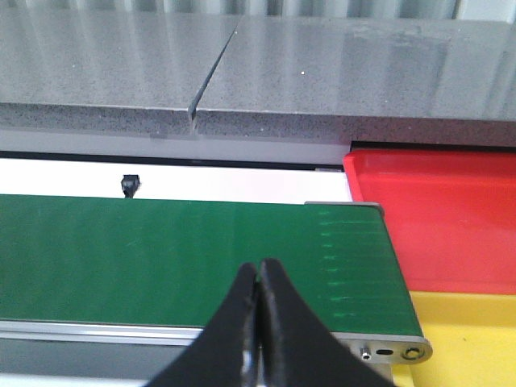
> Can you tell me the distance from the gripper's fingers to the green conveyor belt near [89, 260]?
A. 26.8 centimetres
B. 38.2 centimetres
A.
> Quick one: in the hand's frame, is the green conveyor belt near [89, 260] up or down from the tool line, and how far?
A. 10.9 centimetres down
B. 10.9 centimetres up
A.
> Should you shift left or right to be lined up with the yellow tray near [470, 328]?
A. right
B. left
A.
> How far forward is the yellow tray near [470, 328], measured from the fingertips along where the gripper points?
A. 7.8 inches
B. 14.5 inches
A.
